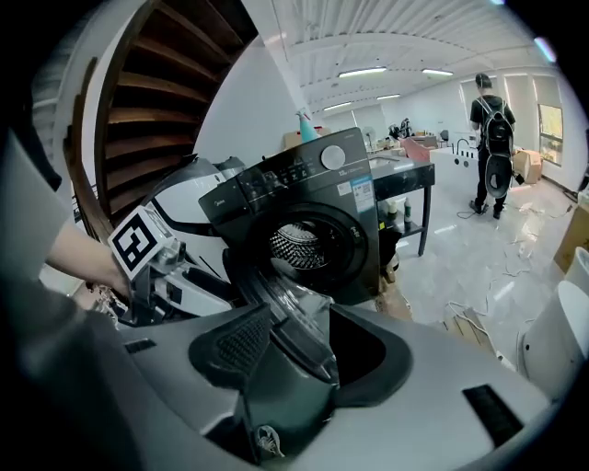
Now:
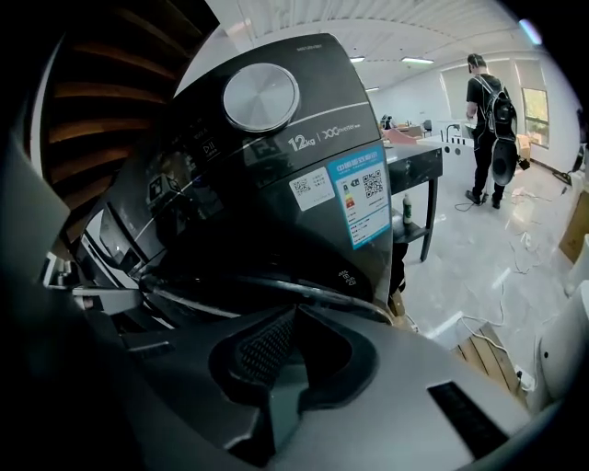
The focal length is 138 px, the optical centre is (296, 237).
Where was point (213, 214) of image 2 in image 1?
[308, 192]
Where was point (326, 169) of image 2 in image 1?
[349, 181]
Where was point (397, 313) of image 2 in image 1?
[389, 280]
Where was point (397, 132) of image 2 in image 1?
[412, 141]
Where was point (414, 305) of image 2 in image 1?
[408, 289]
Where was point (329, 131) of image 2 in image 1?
[352, 169]
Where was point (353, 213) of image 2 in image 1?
[358, 198]
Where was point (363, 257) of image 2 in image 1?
[362, 218]
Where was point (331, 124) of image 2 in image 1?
[353, 167]
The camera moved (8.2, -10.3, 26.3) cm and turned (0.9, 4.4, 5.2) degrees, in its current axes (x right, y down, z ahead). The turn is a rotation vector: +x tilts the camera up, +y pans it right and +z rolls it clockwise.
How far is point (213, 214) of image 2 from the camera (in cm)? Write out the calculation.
Same point in image 1: (308, 192)
Lens distortion: too large to triangulate
Depth by eye: about 13.9 cm
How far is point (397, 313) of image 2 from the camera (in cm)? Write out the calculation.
Same point in image 1: (389, 280)
Lens distortion: too large to triangulate
Depth by eye: about 44.0 cm
